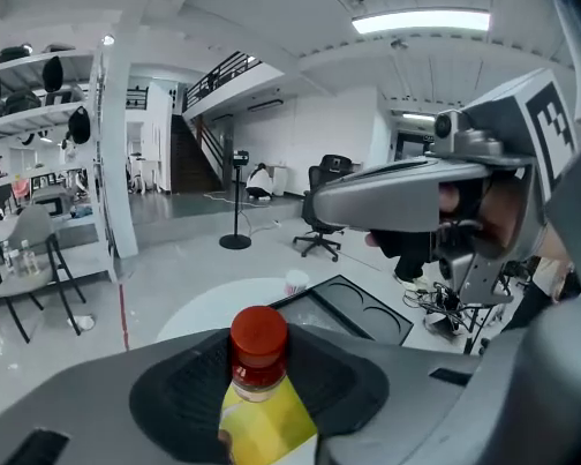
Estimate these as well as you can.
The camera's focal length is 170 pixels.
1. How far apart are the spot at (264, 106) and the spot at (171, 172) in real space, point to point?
288 centimetres
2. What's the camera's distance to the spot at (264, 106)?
394 centimetres
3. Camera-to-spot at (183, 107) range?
534 centimetres
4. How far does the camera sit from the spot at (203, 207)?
257 centimetres
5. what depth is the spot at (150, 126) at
344 centimetres
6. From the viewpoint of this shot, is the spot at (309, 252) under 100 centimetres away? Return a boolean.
false
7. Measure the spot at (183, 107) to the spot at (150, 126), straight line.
285 centimetres
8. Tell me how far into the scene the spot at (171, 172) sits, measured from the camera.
303 centimetres
